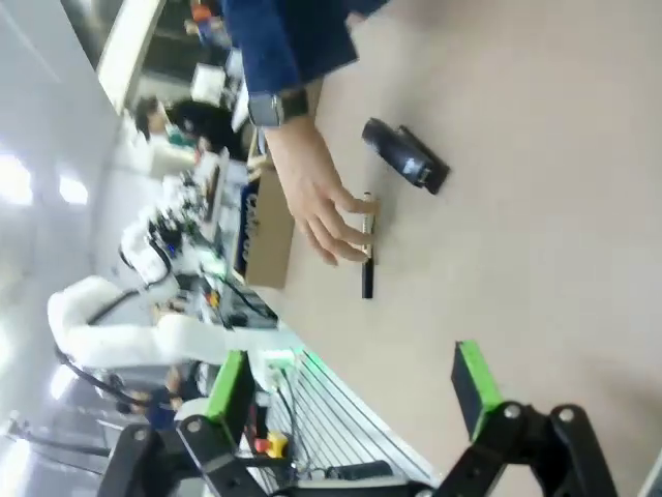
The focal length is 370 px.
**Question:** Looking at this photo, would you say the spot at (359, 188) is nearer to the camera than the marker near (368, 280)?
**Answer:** no

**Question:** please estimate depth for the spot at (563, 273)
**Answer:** Maybe 22.3 cm.

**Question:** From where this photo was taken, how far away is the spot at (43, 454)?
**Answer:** Roughly 236.9 cm.

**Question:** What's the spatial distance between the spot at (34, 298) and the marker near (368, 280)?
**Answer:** Roughly 380.0 cm.

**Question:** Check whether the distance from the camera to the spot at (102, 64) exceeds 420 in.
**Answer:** no

